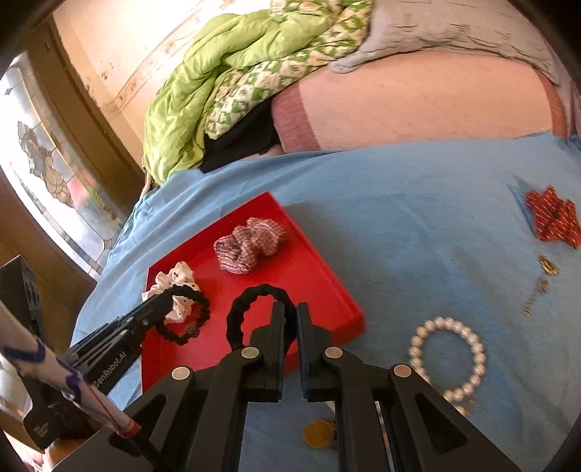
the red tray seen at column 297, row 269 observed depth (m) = 0.24
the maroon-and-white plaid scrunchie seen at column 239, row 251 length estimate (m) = 0.09
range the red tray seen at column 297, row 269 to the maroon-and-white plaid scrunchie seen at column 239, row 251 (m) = 0.08
